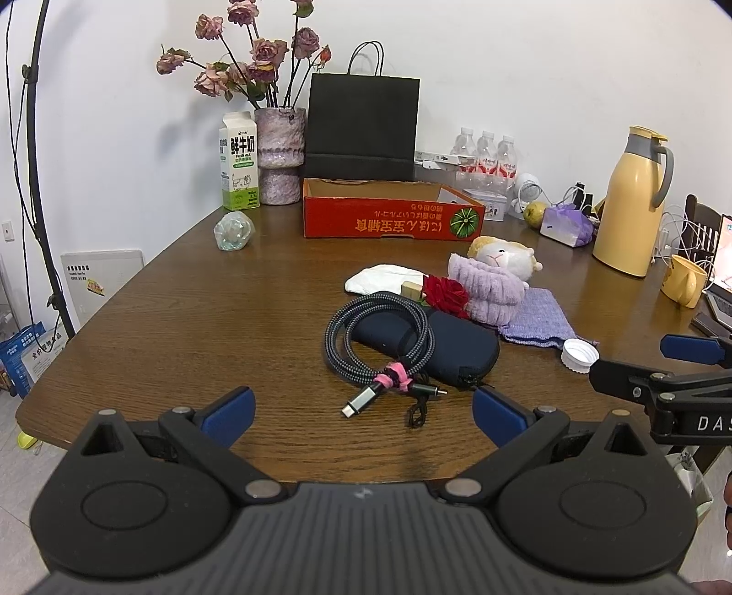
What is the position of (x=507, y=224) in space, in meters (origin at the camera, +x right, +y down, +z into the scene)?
(0.356, -0.202, 0.785)

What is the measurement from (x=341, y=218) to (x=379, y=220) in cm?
6.4

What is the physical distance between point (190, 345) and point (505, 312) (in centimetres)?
31.5

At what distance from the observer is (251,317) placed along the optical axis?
1.123 ft

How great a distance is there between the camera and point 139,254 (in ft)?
3.048

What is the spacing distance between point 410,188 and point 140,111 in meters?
0.819

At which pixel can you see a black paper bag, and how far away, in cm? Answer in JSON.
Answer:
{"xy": [361, 123], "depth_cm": 70.6}

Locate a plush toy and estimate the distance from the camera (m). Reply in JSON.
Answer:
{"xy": [505, 256], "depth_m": 0.371}

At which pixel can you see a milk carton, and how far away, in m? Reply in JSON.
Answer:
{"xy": [239, 162], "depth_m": 0.686}

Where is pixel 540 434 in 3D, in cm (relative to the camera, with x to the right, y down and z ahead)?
(4.7, 3.5, 7.9)

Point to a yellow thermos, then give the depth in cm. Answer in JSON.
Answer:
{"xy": [633, 201], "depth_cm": 50.1}

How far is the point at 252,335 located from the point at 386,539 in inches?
11.54

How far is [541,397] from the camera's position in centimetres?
25.9

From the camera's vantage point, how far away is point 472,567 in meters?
0.038

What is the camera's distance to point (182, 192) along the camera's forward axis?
2.811ft

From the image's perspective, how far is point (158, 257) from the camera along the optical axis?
0.476 m

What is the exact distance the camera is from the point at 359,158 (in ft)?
2.441

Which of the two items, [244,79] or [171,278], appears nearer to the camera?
[171,278]

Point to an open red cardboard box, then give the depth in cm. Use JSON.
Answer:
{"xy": [389, 215], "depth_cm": 56.6}

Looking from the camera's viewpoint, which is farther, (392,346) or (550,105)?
(550,105)

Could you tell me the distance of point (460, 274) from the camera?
0.360m

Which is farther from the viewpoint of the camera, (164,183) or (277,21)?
(164,183)

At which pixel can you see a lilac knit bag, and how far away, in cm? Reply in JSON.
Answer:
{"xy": [540, 320], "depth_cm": 36.0}
